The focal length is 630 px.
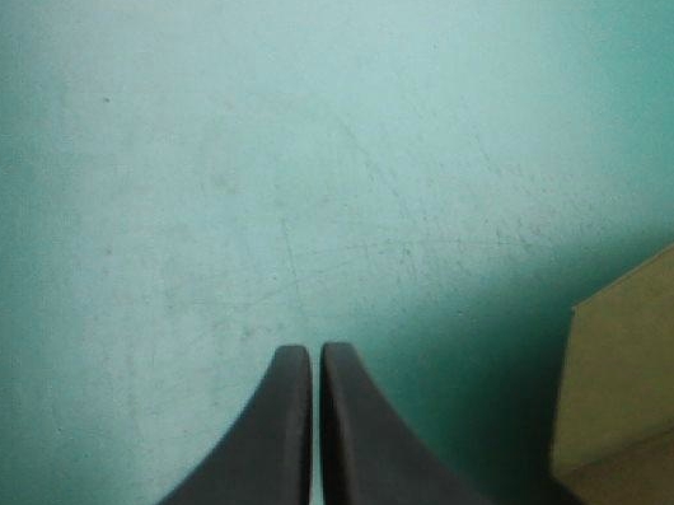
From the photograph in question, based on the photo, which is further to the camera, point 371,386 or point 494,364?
point 494,364

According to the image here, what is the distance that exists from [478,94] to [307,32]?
0.439 feet

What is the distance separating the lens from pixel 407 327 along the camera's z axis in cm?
36.3

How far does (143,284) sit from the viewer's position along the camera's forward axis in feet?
1.012

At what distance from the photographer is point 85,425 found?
10.94 inches

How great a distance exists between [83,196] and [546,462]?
0.292 m

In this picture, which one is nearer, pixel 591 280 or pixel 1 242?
pixel 1 242

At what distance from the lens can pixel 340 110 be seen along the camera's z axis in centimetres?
39.8

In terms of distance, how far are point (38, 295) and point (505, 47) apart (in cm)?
37.7

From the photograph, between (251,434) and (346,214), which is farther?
(346,214)

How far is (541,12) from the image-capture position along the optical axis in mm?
519

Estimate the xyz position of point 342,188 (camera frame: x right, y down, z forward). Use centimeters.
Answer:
(0.3, -3.9, 37.8)

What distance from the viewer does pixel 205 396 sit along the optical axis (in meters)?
0.303

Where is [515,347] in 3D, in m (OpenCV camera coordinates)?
(0.108, 0.057, 0.389)

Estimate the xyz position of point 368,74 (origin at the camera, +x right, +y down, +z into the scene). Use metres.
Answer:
(0.021, -0.120, 0.418)

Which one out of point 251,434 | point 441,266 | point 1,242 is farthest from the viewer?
point 441,266

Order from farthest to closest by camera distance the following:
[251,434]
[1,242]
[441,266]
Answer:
1. [441,266]
2. [1,242]
3. [251,434]

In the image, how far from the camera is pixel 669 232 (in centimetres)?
48.4

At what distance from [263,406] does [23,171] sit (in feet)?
0.857

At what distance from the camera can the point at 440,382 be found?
0.360 metres

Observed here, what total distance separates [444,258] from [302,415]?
0.308 m

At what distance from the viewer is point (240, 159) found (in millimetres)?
356

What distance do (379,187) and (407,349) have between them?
0.100m
